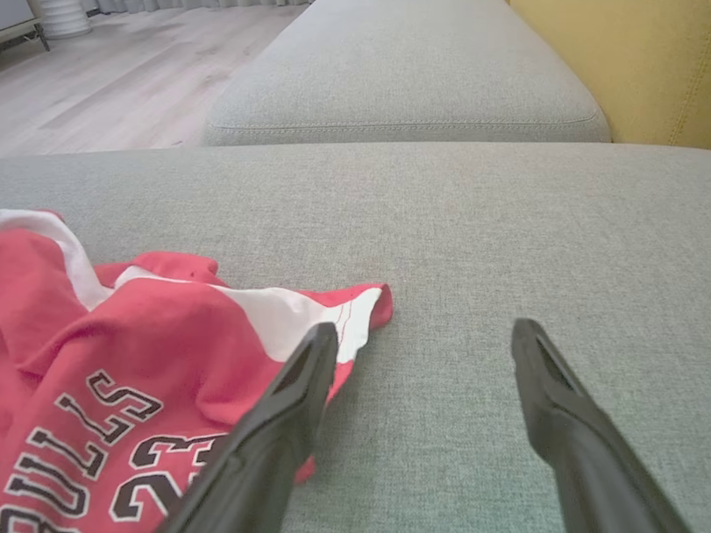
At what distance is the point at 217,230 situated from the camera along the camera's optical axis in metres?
0.28

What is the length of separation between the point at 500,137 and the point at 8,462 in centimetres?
53.4

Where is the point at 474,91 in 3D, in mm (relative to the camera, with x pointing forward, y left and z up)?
(555, -153, 225)

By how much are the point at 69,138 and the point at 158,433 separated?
5.658 feet

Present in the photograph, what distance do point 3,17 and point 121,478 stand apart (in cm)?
309.6

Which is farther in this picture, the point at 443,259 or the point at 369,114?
the point at 369,114

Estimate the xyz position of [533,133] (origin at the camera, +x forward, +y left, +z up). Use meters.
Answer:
(0.520, -0.219, 0.165)

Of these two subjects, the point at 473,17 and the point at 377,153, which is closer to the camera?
the point at 377,153

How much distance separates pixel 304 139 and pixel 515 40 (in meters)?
0.43

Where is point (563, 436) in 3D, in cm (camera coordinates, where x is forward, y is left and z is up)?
(7.1, -3.7, -3.0)

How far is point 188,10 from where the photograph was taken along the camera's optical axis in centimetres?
338.9

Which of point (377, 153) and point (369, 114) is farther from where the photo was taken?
point (369, 114)

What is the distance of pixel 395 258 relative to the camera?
9.68 inches

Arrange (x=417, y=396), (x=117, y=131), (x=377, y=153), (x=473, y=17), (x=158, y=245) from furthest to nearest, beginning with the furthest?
(x=117, y=131)
(x=473, y=17)
(x=377, y=153)
(x=158, y=245)
(x=417, y=396)

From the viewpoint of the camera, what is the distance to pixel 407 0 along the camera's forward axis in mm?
1012

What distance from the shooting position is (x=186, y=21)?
10.069 ft

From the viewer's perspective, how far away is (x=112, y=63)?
2.31 meters

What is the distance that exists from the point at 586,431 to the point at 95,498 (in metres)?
0.14

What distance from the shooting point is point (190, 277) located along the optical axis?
0.20m

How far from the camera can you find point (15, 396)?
0.15 meters

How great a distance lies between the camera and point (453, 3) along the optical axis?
970mm

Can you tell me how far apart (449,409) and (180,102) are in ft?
6.06

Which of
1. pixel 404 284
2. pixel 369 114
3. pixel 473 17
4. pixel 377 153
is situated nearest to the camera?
pixel 404 284
